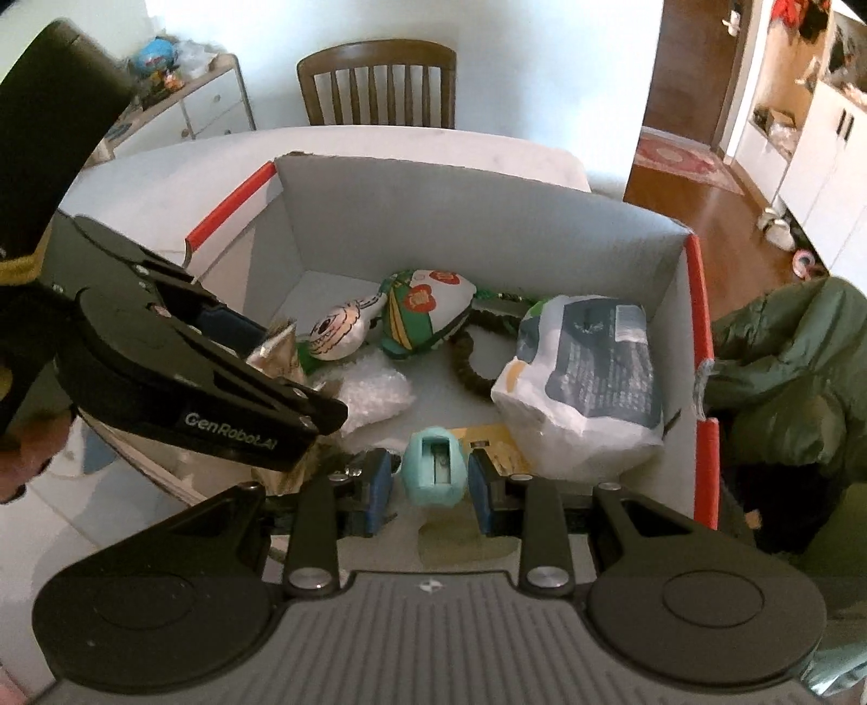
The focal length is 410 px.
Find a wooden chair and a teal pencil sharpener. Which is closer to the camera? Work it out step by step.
Wooden chair: at (380, 82), depth: about 90.2 cm
Teal pencil sharpener: at (434, 472), depth: about 12.5 cm
Depths: 12.5 < 90.2
Closer to the camera: teal pencil sharpener
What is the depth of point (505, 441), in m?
0.198
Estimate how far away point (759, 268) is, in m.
1.420
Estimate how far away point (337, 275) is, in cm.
31.0
